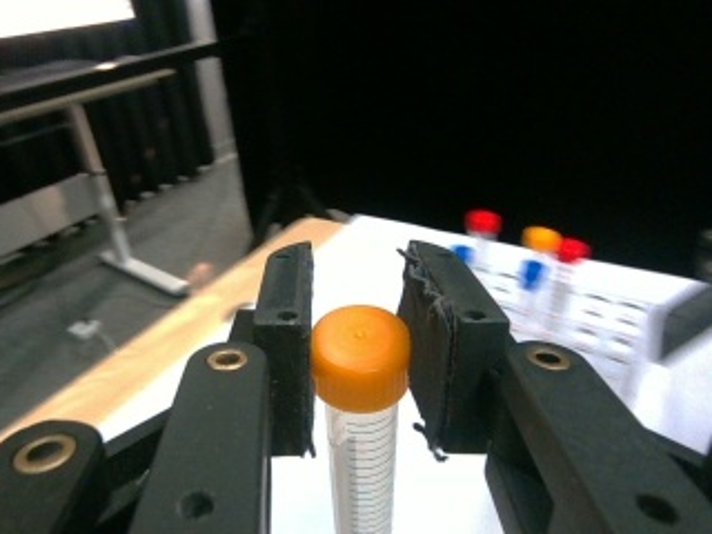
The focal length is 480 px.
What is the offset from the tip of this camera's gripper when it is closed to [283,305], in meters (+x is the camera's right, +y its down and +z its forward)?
(-0.012, 0.000, -0.035)

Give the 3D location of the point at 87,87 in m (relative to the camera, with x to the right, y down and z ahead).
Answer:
(-0.612, -0.409, 1.043)

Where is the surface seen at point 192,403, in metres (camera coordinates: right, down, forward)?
(-0.020, 0.017, 0.058)

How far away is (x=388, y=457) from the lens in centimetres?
9.5

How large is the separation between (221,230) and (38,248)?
0.806m

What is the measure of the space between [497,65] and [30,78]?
1.059 m

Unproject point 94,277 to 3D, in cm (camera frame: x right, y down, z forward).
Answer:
(-101.3, 3.9, 177.8)

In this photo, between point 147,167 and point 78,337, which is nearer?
point 78,337

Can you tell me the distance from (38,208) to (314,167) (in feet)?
3.050

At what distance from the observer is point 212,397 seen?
0.196 feet

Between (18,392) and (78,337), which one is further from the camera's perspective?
(78,337)

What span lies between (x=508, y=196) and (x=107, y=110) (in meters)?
1.790

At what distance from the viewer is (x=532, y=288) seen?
374 mm

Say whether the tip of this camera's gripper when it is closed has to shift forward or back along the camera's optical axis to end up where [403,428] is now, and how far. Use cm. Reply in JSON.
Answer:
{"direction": "forward", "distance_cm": 27.9}

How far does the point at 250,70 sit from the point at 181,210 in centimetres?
105.5

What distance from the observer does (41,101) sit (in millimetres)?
970

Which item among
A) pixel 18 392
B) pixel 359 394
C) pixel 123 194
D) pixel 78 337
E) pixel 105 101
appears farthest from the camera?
pixel 123 194

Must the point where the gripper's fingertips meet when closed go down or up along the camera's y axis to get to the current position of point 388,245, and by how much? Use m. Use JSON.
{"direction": "up", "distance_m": 0.034}

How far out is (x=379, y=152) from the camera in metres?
1.333

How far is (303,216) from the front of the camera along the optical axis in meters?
1.707

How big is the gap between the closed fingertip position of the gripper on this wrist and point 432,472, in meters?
0.286

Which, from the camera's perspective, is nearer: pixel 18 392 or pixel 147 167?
pixel 18 392

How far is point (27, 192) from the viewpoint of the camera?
70.07 inches

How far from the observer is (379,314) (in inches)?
3.64

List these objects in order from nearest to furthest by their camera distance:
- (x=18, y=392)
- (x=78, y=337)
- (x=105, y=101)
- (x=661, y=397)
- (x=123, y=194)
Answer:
(x=661, y=397) → (x=18, y=392) → (x=78, y=337) → (x=105, y=101) → (x=123, y=194)

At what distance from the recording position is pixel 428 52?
109.3cm

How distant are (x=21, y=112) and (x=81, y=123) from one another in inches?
22.61
